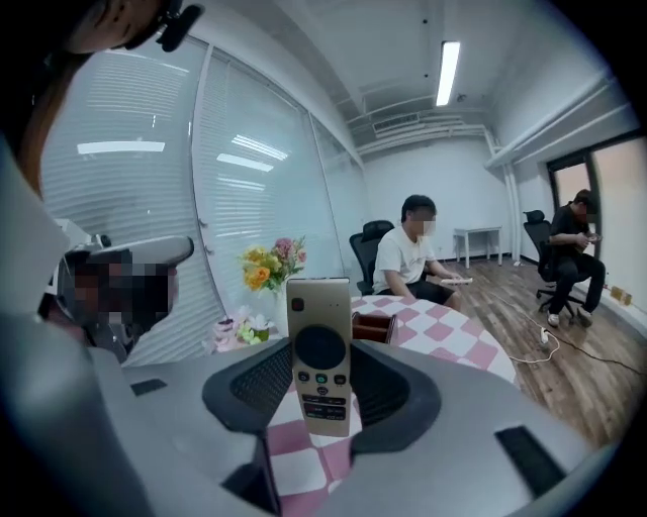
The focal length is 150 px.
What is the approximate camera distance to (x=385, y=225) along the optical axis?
51.85 inches

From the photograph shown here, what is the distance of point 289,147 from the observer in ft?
2.945

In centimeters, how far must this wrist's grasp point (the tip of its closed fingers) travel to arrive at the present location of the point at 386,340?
21.8

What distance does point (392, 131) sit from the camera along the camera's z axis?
2206 millimetres

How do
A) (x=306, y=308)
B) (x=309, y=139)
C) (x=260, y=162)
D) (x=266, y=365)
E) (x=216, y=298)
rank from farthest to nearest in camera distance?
1. (x=309, y=139)
2. (x=260, y=162)
3. (x=216, y=298)
4. (x=306, y=308)
5. (x=266, y=365)

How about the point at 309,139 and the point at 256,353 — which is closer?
the point at 256,353

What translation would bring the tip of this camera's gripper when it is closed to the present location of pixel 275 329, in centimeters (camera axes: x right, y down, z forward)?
(-19.1, 21.1, 47.4)

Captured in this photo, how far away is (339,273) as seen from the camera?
136.2 centimetres

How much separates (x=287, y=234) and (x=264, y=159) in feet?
1.454

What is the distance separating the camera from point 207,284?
457mm

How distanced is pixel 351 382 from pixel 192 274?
0.559m

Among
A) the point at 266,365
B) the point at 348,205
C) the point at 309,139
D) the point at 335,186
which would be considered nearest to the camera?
the point at 266,365

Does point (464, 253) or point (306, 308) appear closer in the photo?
point (306, 308)

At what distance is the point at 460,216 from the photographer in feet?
7.885

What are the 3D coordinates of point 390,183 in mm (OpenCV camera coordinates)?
(1424, -1750, 2896)

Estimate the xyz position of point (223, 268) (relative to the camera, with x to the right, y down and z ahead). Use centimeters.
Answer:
(-36.7, 1.2, 50.2)

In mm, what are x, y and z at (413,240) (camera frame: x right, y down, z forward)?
(647, -173, 1003)

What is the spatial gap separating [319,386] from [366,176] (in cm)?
375.8

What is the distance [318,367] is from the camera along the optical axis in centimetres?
9.8

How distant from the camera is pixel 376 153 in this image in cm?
286.0

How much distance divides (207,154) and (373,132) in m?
3.518

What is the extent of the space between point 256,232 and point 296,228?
0.297 meters

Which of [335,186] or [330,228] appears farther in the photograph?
[335,186]

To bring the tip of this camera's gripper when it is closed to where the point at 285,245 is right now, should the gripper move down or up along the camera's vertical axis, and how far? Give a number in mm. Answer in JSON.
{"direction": "up", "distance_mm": 114}

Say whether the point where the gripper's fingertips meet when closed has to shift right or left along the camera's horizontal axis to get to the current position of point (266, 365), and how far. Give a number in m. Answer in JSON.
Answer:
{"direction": "left", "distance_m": 0.025}

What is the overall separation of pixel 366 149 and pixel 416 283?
3.018 m

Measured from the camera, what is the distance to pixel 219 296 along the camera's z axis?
47.5 cm
